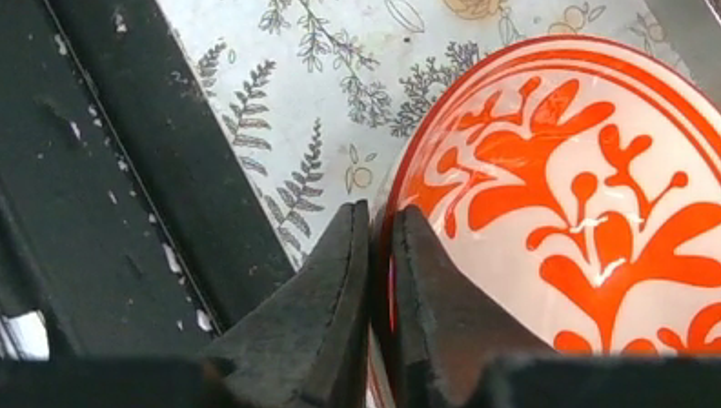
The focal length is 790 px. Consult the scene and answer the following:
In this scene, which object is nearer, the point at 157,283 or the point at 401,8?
the point at 157,283

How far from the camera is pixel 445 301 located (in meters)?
0.097

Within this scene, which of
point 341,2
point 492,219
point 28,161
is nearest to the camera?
point 492,219

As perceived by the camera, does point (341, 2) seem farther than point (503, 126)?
Yes

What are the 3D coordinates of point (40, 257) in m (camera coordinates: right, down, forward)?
(-0.112, 0.018, 0.283)

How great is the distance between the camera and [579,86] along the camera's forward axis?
0.594ft

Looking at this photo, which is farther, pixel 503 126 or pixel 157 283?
pixel 157 283

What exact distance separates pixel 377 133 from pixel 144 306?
10.6cm

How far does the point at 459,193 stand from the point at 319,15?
0.154 metres

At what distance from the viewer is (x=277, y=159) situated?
297 millimetres

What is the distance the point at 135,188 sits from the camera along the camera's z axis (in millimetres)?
291

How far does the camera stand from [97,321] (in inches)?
11.15

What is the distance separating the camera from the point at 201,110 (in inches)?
11.93

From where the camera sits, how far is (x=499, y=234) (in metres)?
0.177

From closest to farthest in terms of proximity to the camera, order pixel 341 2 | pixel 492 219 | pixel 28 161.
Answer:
pixel 492 219 < pixel 28 161 < pixel 341 2

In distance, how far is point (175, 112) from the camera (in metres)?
0.301

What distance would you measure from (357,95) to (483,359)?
0.231m

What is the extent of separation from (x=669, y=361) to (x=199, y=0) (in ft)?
0.943

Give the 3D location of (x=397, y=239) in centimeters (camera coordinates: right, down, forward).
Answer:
(0.6, 0.5, 12.4)

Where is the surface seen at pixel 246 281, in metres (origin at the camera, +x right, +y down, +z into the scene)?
(-0.041, 0.028, 0.295)

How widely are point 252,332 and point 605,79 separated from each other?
123 millimetres

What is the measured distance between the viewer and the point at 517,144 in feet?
0.588

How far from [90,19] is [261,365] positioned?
25.5 centimetres
